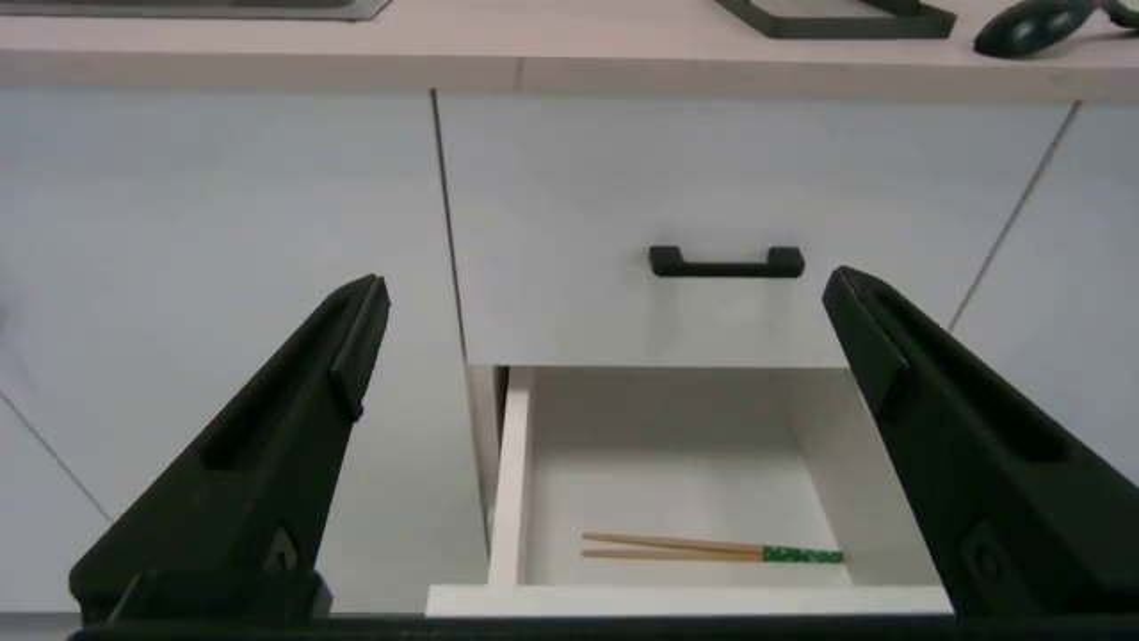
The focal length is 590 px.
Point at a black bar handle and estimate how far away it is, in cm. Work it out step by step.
Position in the image: (728, 264)
Endpoints: (650, 262), (805, 262)
Size in pixels = 805 - 650 = 155 px
Actual size ~ 10.3 cm
Distance = focal length * actual size / size in pixels = 590 * 10.3 / 155 = 39.2 cm
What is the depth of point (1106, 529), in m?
0.069
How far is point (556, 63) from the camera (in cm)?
30.4
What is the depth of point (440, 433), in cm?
49.3
